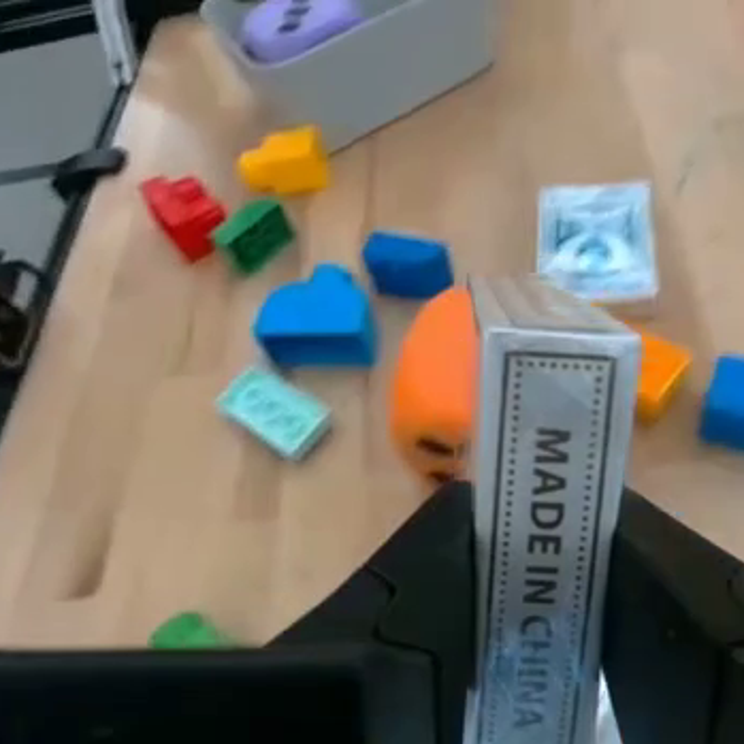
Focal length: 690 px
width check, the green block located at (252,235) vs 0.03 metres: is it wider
yes
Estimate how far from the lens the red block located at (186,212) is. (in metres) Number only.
0.458
